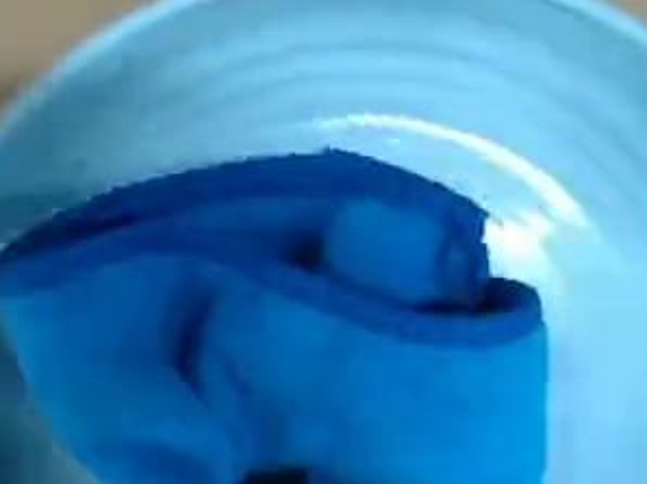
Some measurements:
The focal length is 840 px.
Along the viewing axis, the point at (x=637, y=83) lies beyond the point at (x=259, y=419) by 29mm.
Measured from the camera, the point at (x=140, y=281) is 139mm away.
Taking depth into account, the point at (x=587, y=183) and the point at (x=37, y=37) are 120mm apart.
The point at (x=37, y=37) is at a depth of 175mm.
